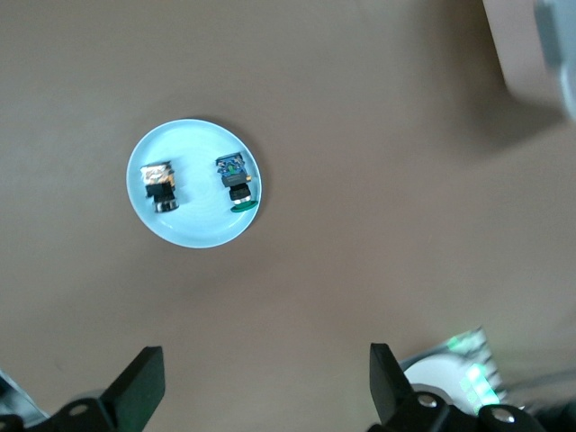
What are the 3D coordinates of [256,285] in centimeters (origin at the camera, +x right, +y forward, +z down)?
(-5.5, 56.7, 10.7)

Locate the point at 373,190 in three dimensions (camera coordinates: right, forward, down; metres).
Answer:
(0.122, 0.517, -0.044)

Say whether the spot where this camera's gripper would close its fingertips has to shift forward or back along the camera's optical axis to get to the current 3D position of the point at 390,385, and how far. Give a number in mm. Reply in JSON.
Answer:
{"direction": "back", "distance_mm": 48}

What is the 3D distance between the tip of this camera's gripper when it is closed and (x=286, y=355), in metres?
0.491

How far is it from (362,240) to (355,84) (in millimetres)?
231

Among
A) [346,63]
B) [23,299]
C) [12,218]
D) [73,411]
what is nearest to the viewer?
[73,411]

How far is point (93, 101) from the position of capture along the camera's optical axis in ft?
1.489

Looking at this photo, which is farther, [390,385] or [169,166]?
[169,166]

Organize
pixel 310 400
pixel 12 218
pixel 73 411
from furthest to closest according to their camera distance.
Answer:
1. pixel 310 400
2. pixel 12 218
3. pixel 73 411

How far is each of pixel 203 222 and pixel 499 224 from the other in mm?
460

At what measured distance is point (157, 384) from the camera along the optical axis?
0.474 feet

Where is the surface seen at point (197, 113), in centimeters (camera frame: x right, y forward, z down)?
(-12.5, 46.6, -14.2)

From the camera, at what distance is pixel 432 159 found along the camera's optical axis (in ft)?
1.655

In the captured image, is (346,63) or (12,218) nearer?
(346,63)

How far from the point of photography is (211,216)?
51.8cm

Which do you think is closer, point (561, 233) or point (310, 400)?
point (561, 233)

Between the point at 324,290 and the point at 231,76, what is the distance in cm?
35.3

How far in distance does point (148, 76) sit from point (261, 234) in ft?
0.867

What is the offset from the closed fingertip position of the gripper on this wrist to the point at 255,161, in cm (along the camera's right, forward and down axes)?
(-3.8, 30.9, -14.1)

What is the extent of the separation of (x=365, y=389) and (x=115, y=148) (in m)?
0.598

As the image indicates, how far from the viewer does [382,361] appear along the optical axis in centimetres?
13.0

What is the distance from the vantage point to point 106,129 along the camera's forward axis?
0.467 m

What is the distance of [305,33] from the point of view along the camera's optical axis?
0.437m

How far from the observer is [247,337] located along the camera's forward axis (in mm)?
602

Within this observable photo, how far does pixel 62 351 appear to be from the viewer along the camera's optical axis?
593mm

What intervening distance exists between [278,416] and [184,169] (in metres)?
0.504

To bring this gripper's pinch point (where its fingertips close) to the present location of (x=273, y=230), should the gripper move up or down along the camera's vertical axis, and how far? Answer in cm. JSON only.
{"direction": "up", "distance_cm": 4.5}
